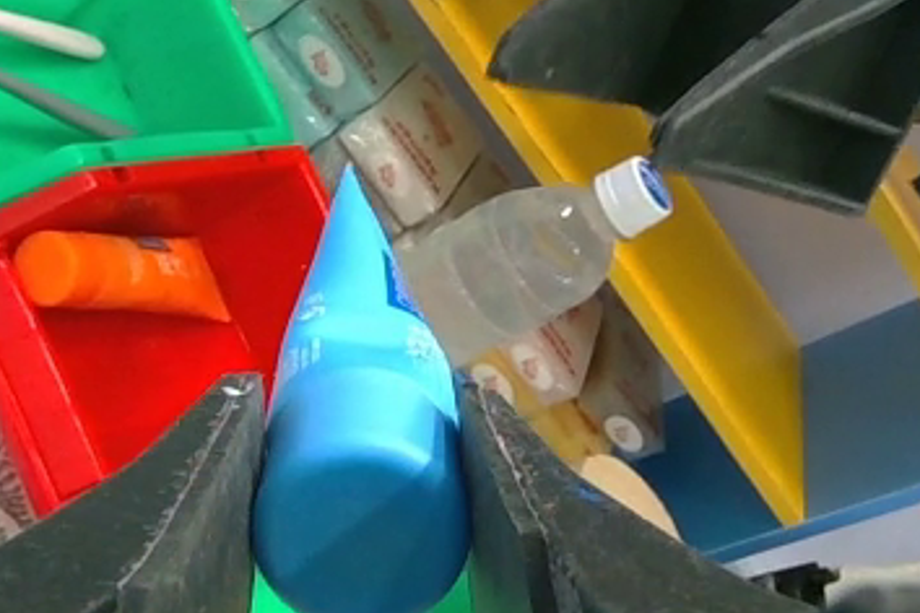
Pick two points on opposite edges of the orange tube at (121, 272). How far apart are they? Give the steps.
True size ≈ 2.9 cm
Edge pixels: (119, 307), (125, 237)
Size in the image = √((125 - 119)² + (307 - 237)²) = 70 px
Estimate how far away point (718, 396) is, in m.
0.583
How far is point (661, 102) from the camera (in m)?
0.317
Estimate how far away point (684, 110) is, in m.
0.233
